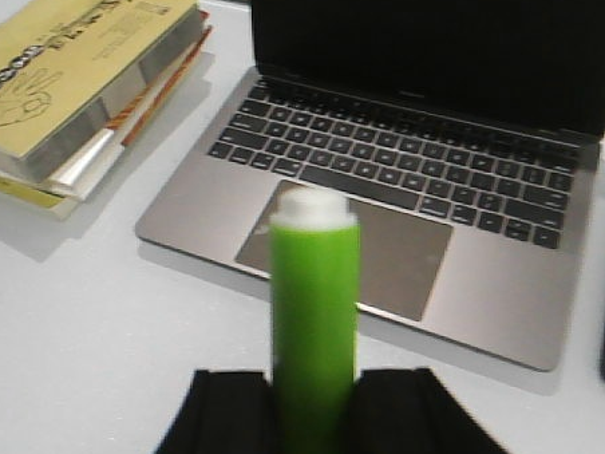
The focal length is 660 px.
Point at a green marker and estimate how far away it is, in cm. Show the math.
Pixel: (313, 225)
Edges: (273, 383), (352, 383)
Span in the image = 352 - 273 = 79 px
Actual span ≈ 1.3 cm
Distance = focal length · actual span / span in the image = 660 · 1.3 / 79 = 10.9 cm
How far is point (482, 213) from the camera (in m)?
0.477
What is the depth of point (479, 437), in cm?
9.3
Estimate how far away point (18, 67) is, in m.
0.524
